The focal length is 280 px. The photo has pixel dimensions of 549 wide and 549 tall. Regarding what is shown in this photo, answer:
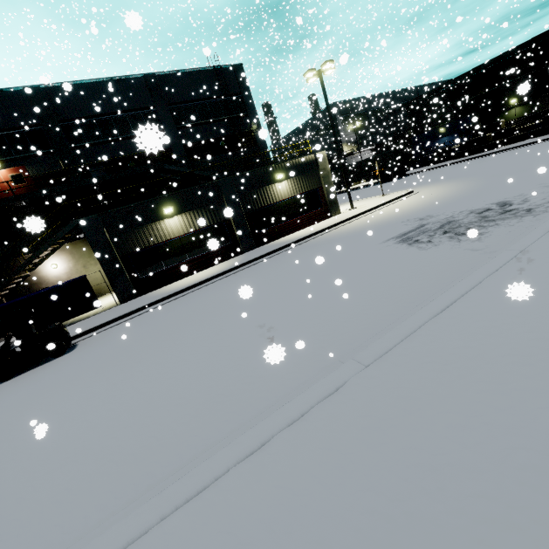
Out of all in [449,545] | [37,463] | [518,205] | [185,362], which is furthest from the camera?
[518,205]

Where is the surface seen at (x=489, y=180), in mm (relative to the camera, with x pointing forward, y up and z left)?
(16942, 5709, -13032)

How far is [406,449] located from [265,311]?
5.91 m

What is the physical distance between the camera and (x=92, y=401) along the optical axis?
261 inches

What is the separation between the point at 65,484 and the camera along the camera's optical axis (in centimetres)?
437

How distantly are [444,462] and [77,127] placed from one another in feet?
90.5

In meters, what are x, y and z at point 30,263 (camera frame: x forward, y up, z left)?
(14.15, 0.56, 12.33)

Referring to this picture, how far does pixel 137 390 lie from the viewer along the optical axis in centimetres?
643

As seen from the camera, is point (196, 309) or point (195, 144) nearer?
point (196, 309)

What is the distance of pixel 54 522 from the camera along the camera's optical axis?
3.76 metres

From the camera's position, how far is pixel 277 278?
11.5m

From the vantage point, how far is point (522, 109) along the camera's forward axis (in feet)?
103

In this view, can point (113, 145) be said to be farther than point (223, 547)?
Yes

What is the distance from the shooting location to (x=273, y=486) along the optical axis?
2.97 metres

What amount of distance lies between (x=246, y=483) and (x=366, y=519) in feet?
4.35

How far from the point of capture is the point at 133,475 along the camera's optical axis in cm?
409

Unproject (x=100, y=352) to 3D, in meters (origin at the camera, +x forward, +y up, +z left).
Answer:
(9.85, -2.75, 6.12)

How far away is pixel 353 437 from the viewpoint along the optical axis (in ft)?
10.6

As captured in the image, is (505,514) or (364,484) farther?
(364,484)

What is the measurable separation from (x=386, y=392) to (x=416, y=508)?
1.41 metres

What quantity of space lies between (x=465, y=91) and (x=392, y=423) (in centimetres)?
5532

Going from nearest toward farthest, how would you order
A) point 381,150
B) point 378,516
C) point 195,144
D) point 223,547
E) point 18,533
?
1. point 378,516
2. point 223,547
3. point 18,533
4. point 195,144
5. point 381,150

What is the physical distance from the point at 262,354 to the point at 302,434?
2.74m
